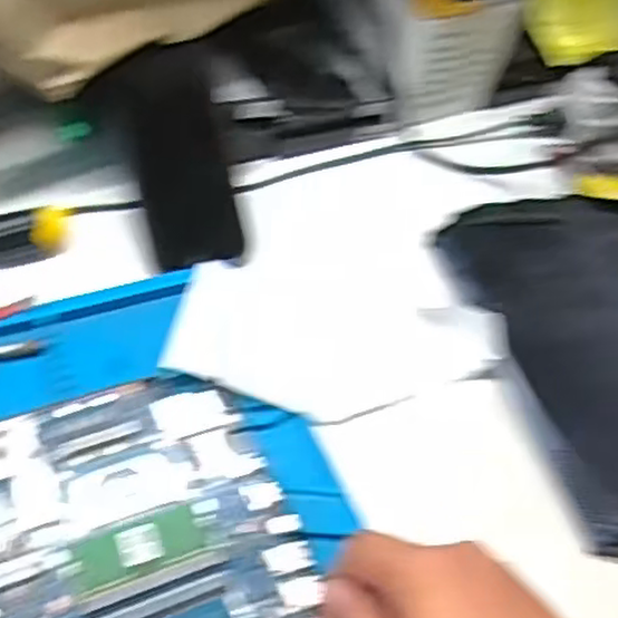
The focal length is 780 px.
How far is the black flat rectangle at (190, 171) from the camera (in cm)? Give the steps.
Endpoints: (161, 48), (204, 262)
Actual size ≈ 14.5 cm
Size in pixels = sqrt((204 - 161)^2 + (262 - 48)^2) = 218 px
Distance = focal length * actual size / size in pixels = 780 * 14.5 / 218 = 51.9 cm
